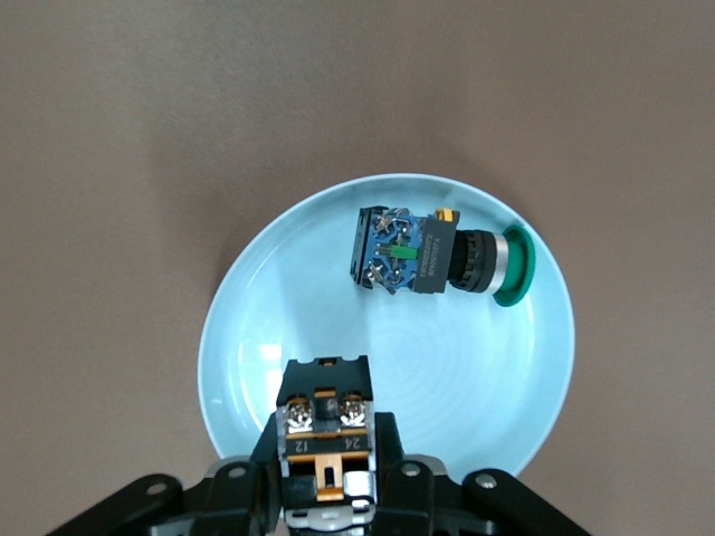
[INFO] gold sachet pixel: not found
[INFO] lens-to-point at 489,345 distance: 23.2 cm
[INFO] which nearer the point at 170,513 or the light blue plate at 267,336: the point at 170,513
